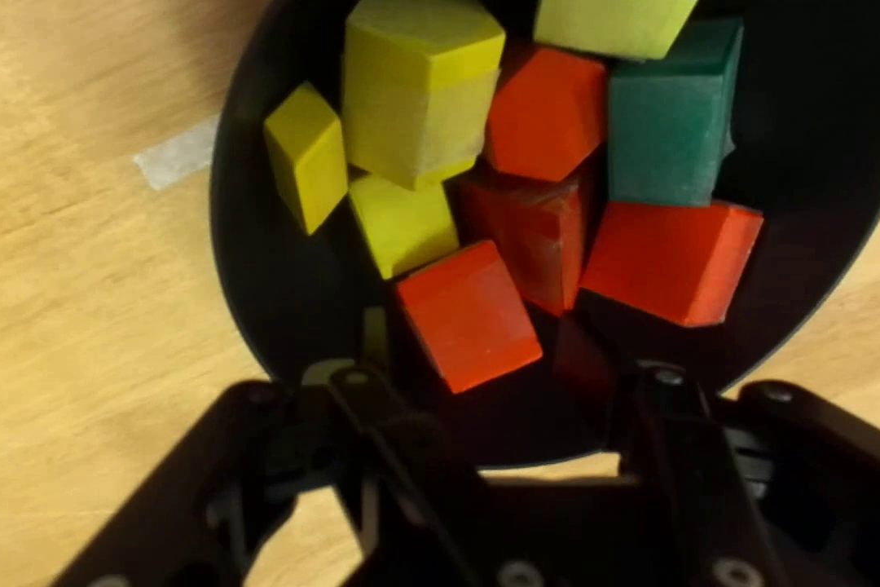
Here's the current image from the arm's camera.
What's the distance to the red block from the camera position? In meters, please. 0.184 m
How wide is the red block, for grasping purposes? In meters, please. 0.034 m
